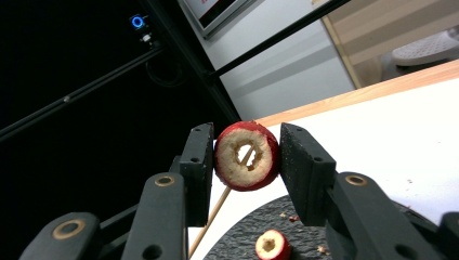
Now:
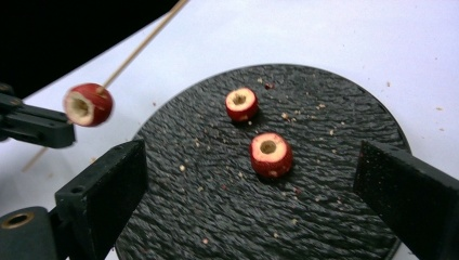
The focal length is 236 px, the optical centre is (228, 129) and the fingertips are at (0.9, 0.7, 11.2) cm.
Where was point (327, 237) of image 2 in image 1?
out of view
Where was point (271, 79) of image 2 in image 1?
[293, 210]
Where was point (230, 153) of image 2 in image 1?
out of view
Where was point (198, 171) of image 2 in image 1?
out of view
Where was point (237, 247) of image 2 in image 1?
out of view
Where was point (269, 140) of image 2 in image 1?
out of view
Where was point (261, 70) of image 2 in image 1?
[280, 203]
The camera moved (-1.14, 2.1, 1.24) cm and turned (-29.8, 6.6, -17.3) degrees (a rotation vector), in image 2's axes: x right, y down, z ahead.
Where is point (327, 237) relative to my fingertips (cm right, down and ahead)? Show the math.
In image 1: out of view, so can't triangulate
Depth by eye ≈ 12.5 cm
Right of the camera = (x − centre x) × depth ÷ focal length = (327 − 228) × 12.5 ÷ 236 = 5.2 cm
Down from the camera = (y − centre y) × depth ÷ focal length = (237 − 129) × 12.5 ÷ 236 = 5.7 cm
From the fingertips = (right, down, depth) − fingertips = (5.2, 5.7, 12.5) − (0.9, 0.7, 11.2) = (4.3, 5.0, 1.3) cm
Between the fingers? no
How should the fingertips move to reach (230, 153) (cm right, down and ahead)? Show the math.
In image 1: out of view, so can't triangulate
Depth by eye ≈ 19.1 cm
Right of the camera = (x − centre x) × depth ÷ focal length = (230 − 228) × 19.1 ÷ 236 = 0.2 cm
Down from the camera = (y − centre y) × depth ÷ focal length = (153 − 129) × 19.1 ÷ 236 = 1.9 cm
From the fingertips = (right, down, depth) − fingertips = (0.2, 1.9, 19.1) − (0.9, 0.7, 11.2) = (-0.7, 1.2, 7.9) cm
Between the fingers? no
